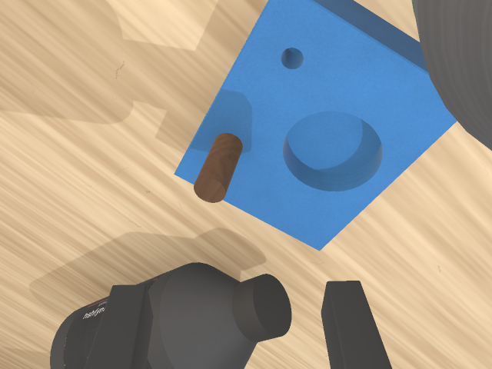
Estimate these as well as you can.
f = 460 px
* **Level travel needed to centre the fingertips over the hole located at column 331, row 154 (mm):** 20
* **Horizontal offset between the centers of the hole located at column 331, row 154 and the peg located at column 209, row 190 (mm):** 39
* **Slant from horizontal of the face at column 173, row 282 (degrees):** 84
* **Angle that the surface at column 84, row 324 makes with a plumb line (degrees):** 9
